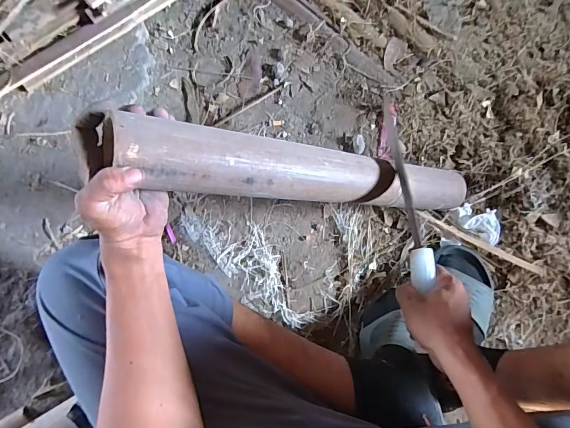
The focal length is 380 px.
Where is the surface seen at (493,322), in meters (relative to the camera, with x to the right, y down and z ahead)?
(0.375, 0.195, 0.659)

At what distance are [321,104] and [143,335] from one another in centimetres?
59.1

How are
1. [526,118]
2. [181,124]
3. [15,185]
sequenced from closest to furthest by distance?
1. [181,124]
2. [15,185]
3. [526,118]

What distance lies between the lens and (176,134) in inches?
14.99

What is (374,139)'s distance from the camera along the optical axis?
0.771 metres

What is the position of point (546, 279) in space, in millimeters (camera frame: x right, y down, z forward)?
(485, 122, 679)

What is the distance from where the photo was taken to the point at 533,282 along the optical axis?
67.9 centimetres

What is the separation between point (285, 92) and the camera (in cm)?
80.2

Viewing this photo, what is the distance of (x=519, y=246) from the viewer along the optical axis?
2.280ft

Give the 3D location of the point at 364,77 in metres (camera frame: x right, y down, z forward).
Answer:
(0.171, -0.289, 0.809)

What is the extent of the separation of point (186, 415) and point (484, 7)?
96.1 cm

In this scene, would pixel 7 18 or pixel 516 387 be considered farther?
pixel 7 18

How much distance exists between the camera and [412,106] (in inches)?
31.16

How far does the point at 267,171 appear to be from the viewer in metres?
0.442

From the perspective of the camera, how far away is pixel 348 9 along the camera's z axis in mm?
835

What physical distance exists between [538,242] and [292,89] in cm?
57.0

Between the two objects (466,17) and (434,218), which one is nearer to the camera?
(434,218)

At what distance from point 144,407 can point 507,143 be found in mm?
789

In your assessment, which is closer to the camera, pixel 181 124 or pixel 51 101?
pixel 181 124

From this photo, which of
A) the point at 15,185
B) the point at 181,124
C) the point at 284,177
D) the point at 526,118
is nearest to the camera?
the point at 181,124

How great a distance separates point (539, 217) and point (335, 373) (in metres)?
0.516

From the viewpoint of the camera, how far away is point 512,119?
0.776 metres

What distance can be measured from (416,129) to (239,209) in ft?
1.310
